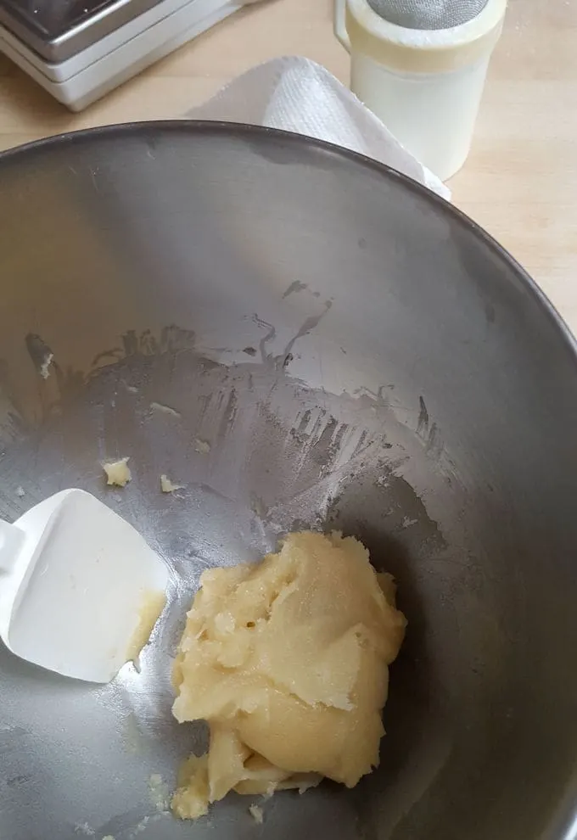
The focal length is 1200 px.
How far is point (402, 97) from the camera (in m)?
0.639
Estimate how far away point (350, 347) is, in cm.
62.5
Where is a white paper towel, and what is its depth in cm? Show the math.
Pixel: (311, 112)
Opposite edges: (232, 81), (449, 191)
Apparent size = sqrt((449 - 232)^2 + (191 - 81)^2) = 243 px
True size: about 13.0 cm
Distance = focal length * true size / apparent size = 1200 * 13.0 / 243 = 64.2 cm
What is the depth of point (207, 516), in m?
0.676
